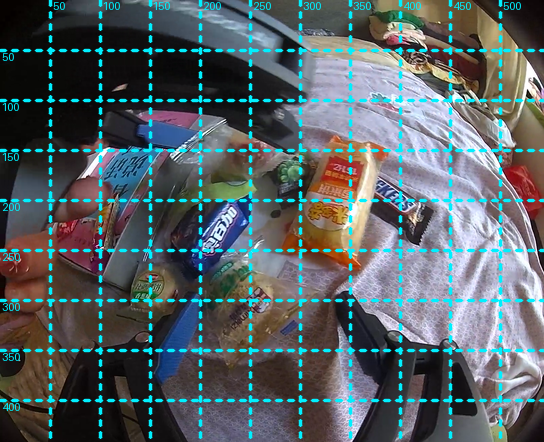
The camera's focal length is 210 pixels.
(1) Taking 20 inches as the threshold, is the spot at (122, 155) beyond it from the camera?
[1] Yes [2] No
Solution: 2
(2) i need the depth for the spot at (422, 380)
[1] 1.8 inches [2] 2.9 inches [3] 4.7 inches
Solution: 2
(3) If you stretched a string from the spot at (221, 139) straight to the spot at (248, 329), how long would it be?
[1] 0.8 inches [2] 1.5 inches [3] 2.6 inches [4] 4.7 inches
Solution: 4
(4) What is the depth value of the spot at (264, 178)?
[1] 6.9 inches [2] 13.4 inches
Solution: 1
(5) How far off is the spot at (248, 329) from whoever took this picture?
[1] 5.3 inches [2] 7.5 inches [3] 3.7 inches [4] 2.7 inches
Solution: 3
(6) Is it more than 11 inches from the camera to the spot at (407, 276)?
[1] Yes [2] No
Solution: 2
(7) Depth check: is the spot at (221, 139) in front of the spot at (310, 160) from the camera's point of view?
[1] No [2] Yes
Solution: 2
